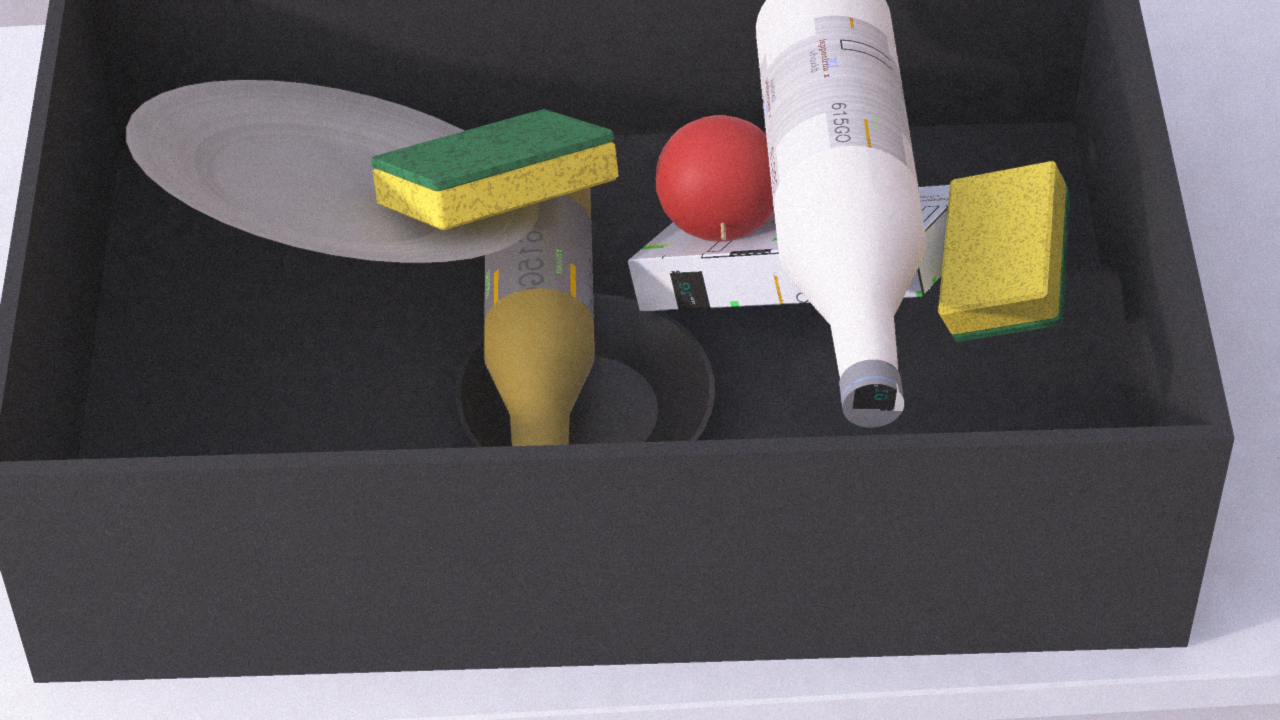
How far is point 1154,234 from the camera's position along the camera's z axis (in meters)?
1.492

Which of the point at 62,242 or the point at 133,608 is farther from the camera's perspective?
the point at 62,242

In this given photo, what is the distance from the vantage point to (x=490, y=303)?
61.16 inches

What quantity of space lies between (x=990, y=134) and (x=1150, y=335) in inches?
10.21

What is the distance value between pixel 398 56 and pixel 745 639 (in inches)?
17.17

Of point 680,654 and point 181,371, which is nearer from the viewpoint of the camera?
point 680,654

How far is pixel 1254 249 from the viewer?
1.669 m

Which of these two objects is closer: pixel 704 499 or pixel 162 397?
pixel 704 499

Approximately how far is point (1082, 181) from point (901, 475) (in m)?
0.398

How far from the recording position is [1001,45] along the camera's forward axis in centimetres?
168.9

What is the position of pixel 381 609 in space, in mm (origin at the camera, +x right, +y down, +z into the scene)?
(-131, 126, 1437)

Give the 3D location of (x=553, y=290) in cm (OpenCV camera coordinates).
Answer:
(-4.7, -3.8, 154.1)

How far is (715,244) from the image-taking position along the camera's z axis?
1.577 metres

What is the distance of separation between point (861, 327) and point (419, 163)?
27.0cm

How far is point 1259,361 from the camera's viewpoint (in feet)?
5.288

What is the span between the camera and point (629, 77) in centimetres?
170.0

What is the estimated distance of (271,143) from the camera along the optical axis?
158.7 cm
